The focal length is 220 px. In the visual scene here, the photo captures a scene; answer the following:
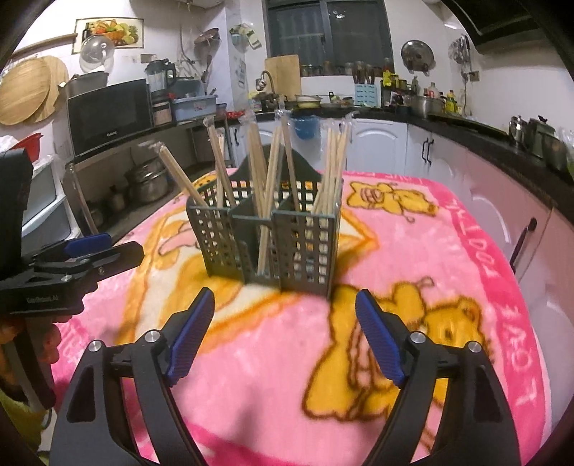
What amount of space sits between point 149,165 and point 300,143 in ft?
3.172

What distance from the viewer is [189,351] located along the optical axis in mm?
74

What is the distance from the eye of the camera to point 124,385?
5.85 inches

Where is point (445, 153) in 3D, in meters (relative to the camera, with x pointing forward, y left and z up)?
(0.624, -0.601, 0.310)

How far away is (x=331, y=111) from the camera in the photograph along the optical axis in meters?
1.226

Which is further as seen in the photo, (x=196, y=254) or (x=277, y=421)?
(x=196, y=254)

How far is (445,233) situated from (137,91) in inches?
46.38

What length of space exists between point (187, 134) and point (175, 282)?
1.644 m

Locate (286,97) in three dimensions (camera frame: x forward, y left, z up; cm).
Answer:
(167.0, -1.5, 121.5)

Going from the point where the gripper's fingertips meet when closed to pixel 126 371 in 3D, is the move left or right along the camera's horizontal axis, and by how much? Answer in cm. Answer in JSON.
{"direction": "left", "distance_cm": 6.0}

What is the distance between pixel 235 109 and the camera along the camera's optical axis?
1658mm

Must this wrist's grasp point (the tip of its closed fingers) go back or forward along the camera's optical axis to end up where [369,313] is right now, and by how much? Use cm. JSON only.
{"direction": "back", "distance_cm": 3.7}

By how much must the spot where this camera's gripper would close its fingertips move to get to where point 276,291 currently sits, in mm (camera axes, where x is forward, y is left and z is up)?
(138, 12, -33)

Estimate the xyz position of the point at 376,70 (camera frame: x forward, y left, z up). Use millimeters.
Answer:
(1359, -776, 1404)

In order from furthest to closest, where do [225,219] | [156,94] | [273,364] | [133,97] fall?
[156,94] → [133,97] → [225,219] → [273,364]

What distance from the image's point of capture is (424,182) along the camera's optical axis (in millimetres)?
545

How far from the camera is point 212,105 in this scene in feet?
4.305

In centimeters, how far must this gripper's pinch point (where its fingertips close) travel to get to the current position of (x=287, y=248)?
10.6

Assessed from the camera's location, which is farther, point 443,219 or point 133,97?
point 133,97

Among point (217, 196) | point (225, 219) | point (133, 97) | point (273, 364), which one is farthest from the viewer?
point (133, 97)

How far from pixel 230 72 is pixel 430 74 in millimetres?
1720

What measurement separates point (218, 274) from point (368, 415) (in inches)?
10.01

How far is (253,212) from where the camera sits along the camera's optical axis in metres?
0.271

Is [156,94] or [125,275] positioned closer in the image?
[125,275]

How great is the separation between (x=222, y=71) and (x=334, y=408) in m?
2.124

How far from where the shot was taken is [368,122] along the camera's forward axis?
118.5cm

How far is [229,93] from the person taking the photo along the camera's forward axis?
1563 mm
